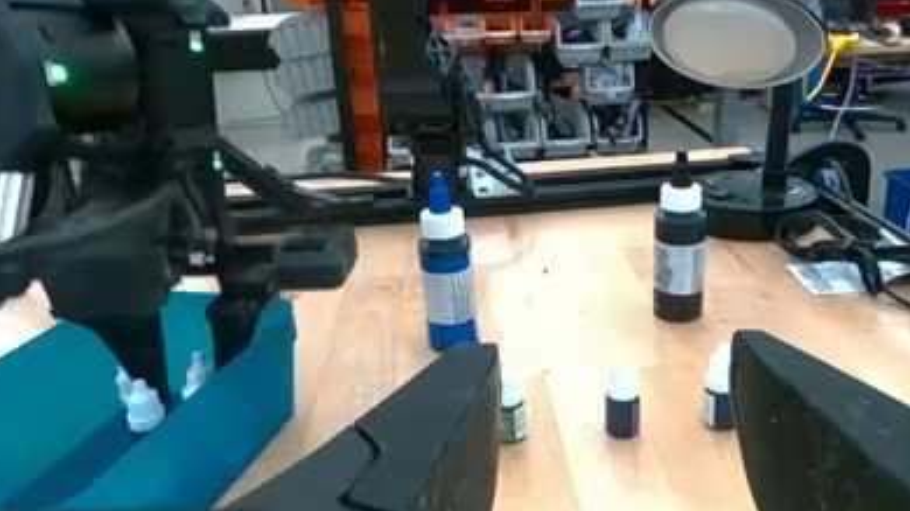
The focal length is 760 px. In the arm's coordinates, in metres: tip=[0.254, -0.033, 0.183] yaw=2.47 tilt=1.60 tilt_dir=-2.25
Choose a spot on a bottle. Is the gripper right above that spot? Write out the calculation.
Bottle: at (677, 215)
Where the gripper would land: below the picture
Offset right in the picture ≈ 0.075 m
Offset up in the picture ≈ 0.391 m
Picture right, in the arm's axes = (cos(yaw), sin(yaw)) = (cos(2.47), sin(2.47)) = (-0.783, 0.622)
Picture up, in the arm's axes = (-sin(yaw), cos(yaw)) = (-0.622, -0.783)
Move = offset right × picture right + offset up × picture up = 0.075 × (-0.783, 0.622) + 0.391 × (-0.622, -0.783) = (-0.302, -0.260) m
Target = tip + move = (0.254, -0.033) + (-0.302, -0.260) = (-0.048, -0.293) m
Distance to move = √((-0.302)² + (-0.260)²) = 0.399 m
Lined up (within 0.02 m)? 0.399 ≥ 0.02, so no
